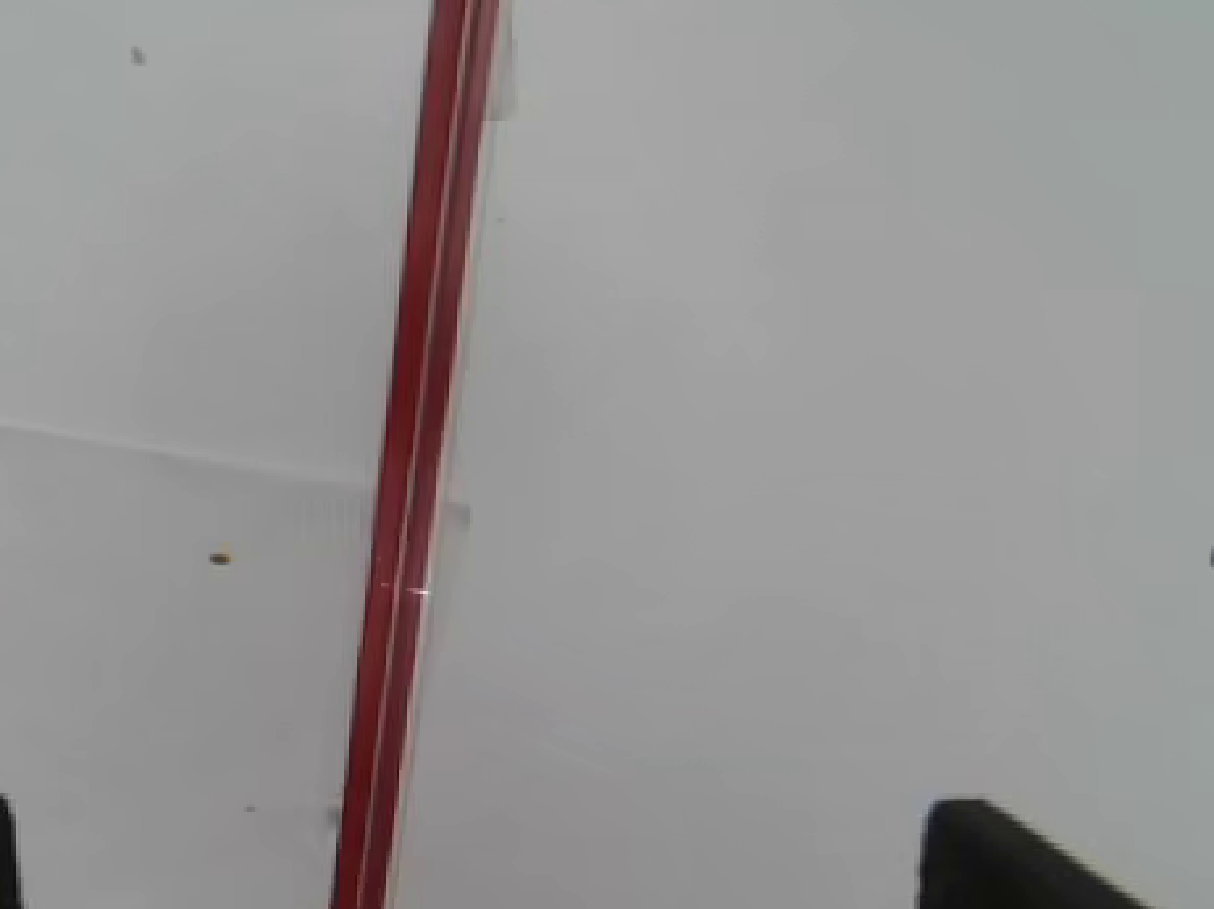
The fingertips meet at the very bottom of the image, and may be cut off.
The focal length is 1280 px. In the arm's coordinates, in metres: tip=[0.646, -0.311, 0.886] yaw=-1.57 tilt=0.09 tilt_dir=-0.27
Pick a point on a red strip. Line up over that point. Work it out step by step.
Red strip: at (416, 479)
Where the gripper would land: (450, 541)
Gap right in the picture ≈ -0.006 m
Gap up in the picture ≈ 0.012 m
Picture right, in the arm's axes = (cos(yaw), sin(yaw)) = (cos(-1.57), sin(-1.57)) = (0.001, -1.000)
Picture up, in the arm's axes = (-sin(yaw), cos(yaw)) = (1.000, 0.001)
Move = gap right × picture right + gap up × picture up = -0.006 × (0.001, -1.000) + 0.012 × (1.000, 0.001) = (0.012, 0.006) m
New position = tip + move = (0.646, -0.311) + (0.012, 0.006) = (0.658, -0.305) m
Distance to move = √(0.012² + 0.006²) = 0.013 m
Lined up before moving (within 0.02 m)? 0.013 < 0.02, so yes
